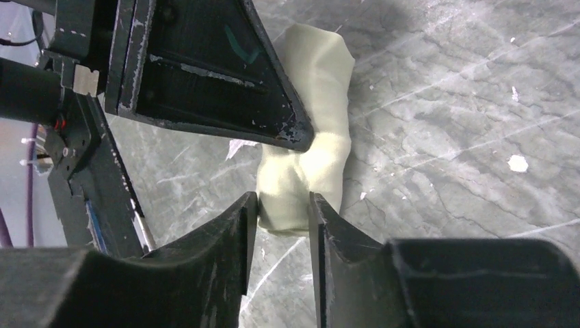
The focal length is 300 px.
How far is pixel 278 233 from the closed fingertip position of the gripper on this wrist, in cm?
2.0

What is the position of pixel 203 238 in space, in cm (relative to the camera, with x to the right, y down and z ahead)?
(-2.8, 2.3, 8.9)

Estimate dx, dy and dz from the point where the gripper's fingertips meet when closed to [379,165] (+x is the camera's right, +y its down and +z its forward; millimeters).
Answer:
(49, -17, 5)

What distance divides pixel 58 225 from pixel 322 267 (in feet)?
1.211

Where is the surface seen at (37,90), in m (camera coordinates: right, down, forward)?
(-0.277, -0.077, 0.314)

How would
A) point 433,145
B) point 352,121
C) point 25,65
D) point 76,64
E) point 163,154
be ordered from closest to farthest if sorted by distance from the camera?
1. point 76,64
2. point 433,145
3. point 352,121
4. point 163,154
5. point 25,65

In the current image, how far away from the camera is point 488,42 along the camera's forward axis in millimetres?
133

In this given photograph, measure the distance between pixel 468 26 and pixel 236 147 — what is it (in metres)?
0.150

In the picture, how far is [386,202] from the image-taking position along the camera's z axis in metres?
0.150

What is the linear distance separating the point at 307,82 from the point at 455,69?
7.1cm

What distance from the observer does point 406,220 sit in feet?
0.472

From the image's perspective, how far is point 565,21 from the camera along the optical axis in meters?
0.120

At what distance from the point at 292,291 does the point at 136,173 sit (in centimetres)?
18.6

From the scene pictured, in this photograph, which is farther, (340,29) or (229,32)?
(340,29)

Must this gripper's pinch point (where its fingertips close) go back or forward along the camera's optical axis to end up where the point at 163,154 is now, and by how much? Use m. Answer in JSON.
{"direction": "forward", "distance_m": 0.103}

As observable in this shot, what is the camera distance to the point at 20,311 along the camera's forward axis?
3.0cm

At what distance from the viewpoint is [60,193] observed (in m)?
0.340

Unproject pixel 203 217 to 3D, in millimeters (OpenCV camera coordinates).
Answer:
(-68, 40, 218)

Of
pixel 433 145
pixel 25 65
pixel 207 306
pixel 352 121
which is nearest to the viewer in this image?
pixel 207 306

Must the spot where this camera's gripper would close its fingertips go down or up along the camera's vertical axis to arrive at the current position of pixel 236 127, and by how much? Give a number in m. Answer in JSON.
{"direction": "up", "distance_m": 0.034}

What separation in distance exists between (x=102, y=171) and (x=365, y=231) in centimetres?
27.8

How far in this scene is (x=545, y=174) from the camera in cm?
11.8

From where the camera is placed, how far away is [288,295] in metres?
0.174

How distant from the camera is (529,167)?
0.121 m

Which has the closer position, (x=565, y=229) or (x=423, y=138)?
(x=565, y=229)

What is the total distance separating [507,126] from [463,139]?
17 millimetres

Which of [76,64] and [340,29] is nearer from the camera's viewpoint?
[76,64]
